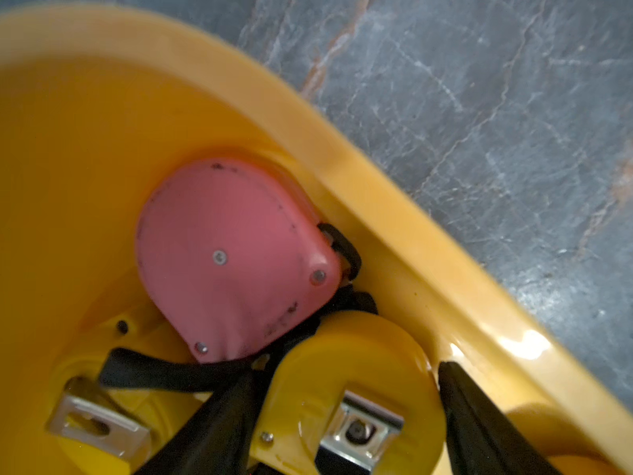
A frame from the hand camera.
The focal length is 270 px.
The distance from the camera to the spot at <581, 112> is 7.7 cm.
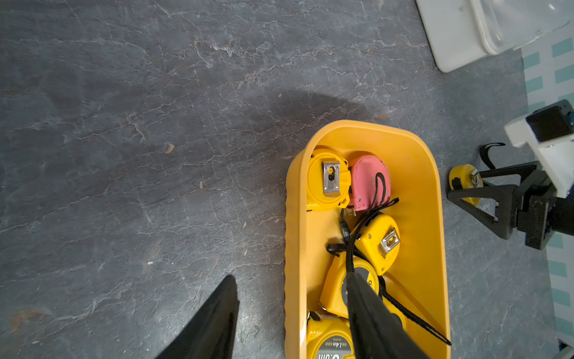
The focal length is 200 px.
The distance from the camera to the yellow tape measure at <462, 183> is 30.4 cm.
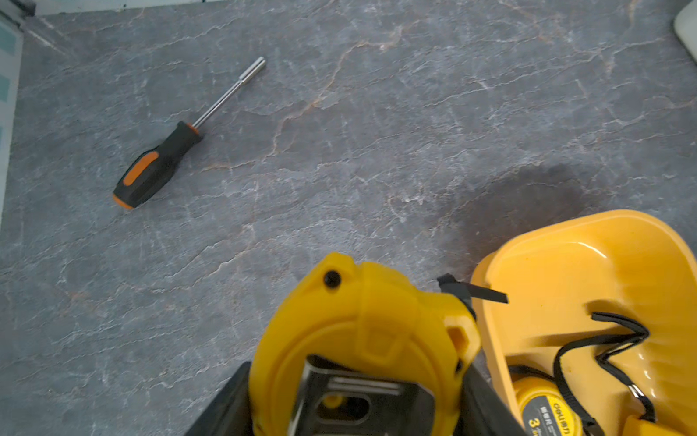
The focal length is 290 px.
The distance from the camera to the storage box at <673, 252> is 22.2 cm.
